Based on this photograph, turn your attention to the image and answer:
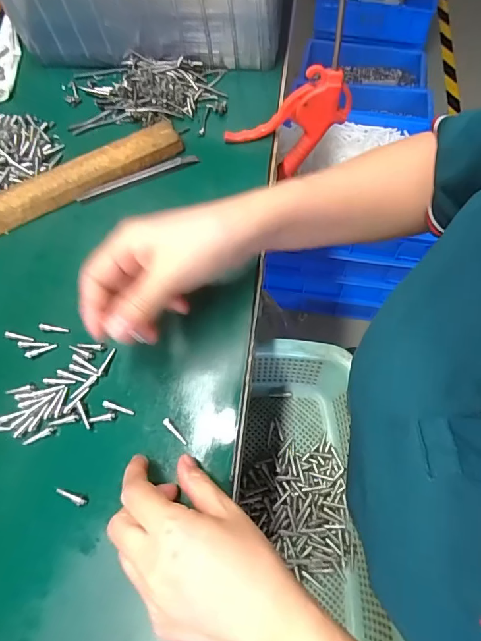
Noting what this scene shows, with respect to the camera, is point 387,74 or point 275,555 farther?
point 387,74

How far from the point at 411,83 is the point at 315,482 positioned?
4.658ft

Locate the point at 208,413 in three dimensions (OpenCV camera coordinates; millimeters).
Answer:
(-23, 71, 338)

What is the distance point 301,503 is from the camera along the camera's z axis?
42.4 centimetres

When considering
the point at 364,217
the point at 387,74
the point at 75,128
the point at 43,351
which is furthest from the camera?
the point at 387,74

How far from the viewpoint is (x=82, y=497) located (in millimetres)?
323

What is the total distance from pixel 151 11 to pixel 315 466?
18.96 inches

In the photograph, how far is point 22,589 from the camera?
0.309 m

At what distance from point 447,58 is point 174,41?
4.611ft

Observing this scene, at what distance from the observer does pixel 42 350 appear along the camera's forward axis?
1.208 ft

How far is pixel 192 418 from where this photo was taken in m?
0.339

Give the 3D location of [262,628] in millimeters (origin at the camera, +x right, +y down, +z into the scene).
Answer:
(13, 162, 233)

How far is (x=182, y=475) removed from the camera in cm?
30.2

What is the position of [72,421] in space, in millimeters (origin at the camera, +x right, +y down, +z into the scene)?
(-126, 76, 343)

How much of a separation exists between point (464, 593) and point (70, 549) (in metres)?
0.254

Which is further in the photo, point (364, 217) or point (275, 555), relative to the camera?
point (364, 217)

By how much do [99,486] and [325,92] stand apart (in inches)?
15.16

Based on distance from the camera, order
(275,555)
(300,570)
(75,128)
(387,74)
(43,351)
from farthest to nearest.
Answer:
(387,74) → (75,128) → (300,570) → (43,351) → (275,555)

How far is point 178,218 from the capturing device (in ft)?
0.961

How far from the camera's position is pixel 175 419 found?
13.40 inches

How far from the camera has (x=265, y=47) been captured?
441 mm

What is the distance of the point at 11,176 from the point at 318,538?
1.479ft

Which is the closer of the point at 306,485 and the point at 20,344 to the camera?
the point at 20,344
